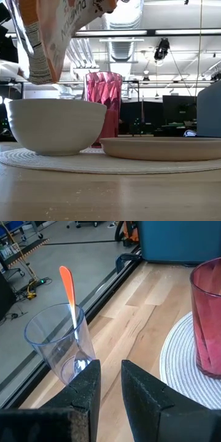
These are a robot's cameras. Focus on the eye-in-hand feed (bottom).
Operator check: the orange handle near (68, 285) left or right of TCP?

left

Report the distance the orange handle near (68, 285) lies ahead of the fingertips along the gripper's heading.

around 17.9cm

